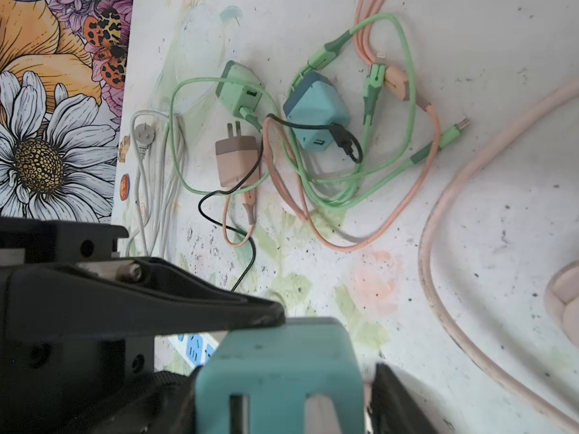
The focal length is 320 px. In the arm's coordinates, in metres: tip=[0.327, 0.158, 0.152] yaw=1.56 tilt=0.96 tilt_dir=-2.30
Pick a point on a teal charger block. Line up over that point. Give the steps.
Teal charger block: pixel (269, 366)
Going straight down, the gripper lands at: (447, 314)
Gap right in the image ≈ 0.012 m (as if seen from straight overhead; perspective puts the point's pixel left of the landing spot)
Gap up in the image ≈ 0.012 m (as if seen from straight overhead; perspective puts the point's pixel below the landing spot)
Image right, in the arm's axes = (cos(yaw), sin(yaw)) = (cos(1.56), sin(1.56)) = (0.011, 1.000)
Image up, in the arm's axes = (-sin(yaw), cos(yaw)) = (-1.000, 0.011)
Move = gap right × image right + gap up × image up = 0.012 × (0.011, 1.000) + 0.012 × (-1.000, 0.011) = (-0.012, 0.012) m
New position = tip + move = (0.327, 0.158) + (-0.012, 0.012) = (0.315, 0.170) m
Distance to move = √((-0.012)² + 0.012²) = 0.017 m
Lined up before the move (within 0.02 m)? 0.017 < 0.02, so yes
